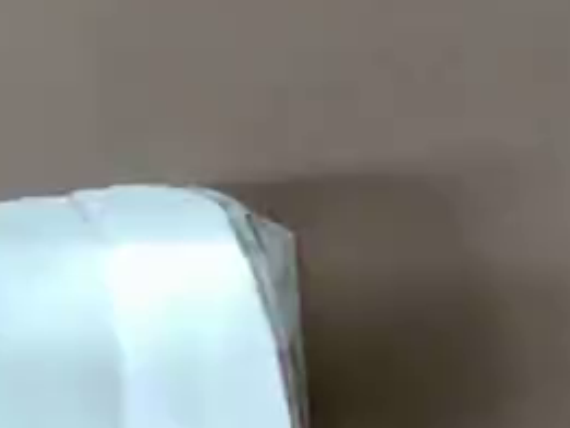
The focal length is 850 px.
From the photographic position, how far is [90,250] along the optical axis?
176 millimetres

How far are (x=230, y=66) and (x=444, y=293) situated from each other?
2.58 inches

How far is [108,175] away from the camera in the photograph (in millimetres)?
195

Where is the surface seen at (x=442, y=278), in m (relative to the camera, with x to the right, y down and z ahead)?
(0.032, 0.013, 0.167)

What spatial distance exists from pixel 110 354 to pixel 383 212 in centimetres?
6.4

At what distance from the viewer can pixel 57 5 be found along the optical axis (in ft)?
0.643

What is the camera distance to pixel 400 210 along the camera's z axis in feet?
0.557

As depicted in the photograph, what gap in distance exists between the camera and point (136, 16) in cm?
18.9

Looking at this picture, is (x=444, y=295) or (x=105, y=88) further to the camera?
(x=105, y=88)

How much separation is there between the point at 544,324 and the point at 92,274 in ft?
0.301

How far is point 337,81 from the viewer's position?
0.173 m

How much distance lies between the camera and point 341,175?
0.570ft

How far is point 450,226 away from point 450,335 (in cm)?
2.2

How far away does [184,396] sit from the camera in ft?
0.576

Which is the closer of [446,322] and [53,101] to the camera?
[446,322]

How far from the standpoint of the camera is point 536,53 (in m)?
0.158

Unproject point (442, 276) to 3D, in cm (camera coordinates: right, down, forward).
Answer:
(3.2, 1.2, 16.7)

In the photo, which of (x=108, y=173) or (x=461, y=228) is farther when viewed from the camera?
(x=108, y=173)

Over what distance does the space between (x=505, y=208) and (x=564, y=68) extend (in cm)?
2.9

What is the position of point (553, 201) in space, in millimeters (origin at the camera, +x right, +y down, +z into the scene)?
(52, -2, 158)

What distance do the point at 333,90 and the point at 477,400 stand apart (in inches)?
2.73
